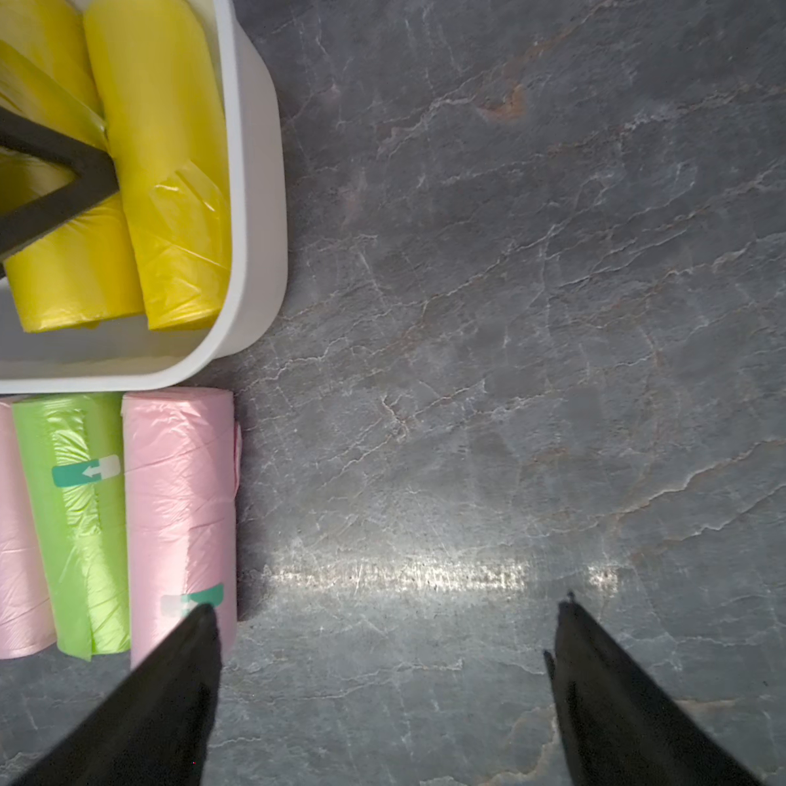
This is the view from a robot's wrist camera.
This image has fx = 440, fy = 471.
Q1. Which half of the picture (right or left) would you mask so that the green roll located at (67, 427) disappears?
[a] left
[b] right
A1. a

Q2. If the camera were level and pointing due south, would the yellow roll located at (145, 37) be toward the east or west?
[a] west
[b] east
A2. b

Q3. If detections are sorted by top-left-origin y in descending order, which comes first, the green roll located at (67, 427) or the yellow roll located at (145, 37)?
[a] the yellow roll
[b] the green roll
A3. b

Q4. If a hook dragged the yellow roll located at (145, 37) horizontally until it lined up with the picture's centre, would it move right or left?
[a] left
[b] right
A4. b

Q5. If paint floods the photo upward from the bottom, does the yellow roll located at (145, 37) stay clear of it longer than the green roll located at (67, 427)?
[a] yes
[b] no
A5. a

